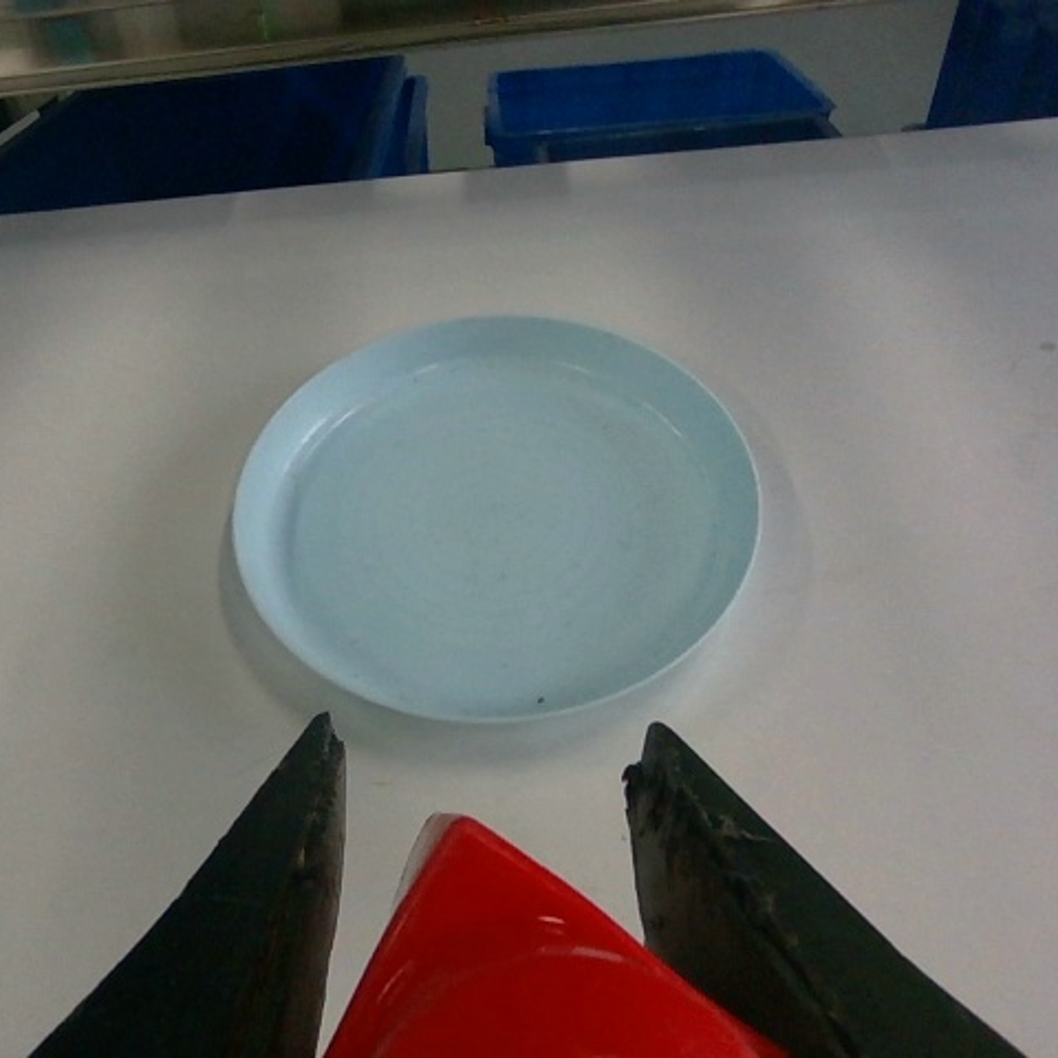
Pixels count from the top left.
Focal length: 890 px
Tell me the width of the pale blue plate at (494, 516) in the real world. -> I'd put it at 185 millimeters.
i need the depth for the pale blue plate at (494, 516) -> It's about 332 millimeters away.
